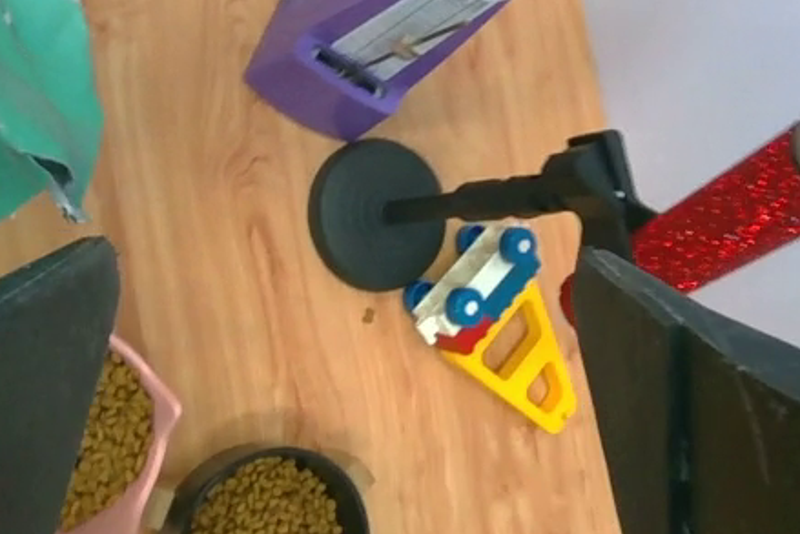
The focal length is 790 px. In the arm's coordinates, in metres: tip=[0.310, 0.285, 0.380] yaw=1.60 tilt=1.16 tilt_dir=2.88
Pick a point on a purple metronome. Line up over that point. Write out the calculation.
Purple metronome: at (389, 2)
Where the gripper would land: (30, 301)
Error right in the picture ~ 0.153 m
Error up in the picture ~ 0.163 m
Picture right, in the arm's axes = (cos(yaw), sin(yaw)) = (cos(1.60), sin(1.60)) = (-0.029, 1.000)
Picture up, in the arm's axes = (-sin(yaw), cos(yaw)) = (-1.000, -0.029)
Move = error right * picture right + error up * picture up = 0.153 * (-0.029, 1.000) + 0.163 * (-1.000, -0.029) = (-0.167, 0.148) m
Goal = tip + move = (0.310, 0.285) + (-0.167, 0.148) = (0.143, 0.433) m
Distance to move = sqrt((-0.167)**2 + 0.148**2) = 0.223 m
Lined up before moving (within 0.02 m)? 0.223 >= 0.02, so no
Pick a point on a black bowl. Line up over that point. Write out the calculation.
Black bowl: at (243, 454)
Where the gripper would land: (30, 301)
Error right in the picture ~ 0.116 m
Error up in the picture ~ -0.088 m
Picture right, in the arm's axes = (cos(yaw), sin(yaw)) = (cos(1.60), sin(1.60)) = (-0.029, 1.000)
Picture up, in the arm's axes = (-sin(yaw), cos(yaw)) = (-1.000, -0.029)
Move = error right * picture right + error up * picture up = 0.116 * (-0.029, 1.000) + (-0.088) * (-1.000, -0.029) = (0.085, 0.119) m
Goal = tip + move = (0.310, 0.285) + (0.085, 0.119) = (0.395, 0.404) m
Distance to move = sqrt(0.085**2 + 0.119**2) = 0.146 m
Lined up before moving (within 0.02 m)? 0.146 >= 0.02, so no
